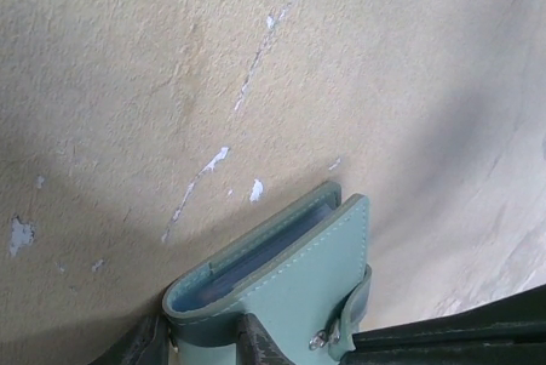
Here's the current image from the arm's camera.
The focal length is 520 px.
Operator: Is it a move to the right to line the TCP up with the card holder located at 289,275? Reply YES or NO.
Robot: YES
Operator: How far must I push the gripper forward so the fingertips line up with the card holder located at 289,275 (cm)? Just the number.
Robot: 1.5
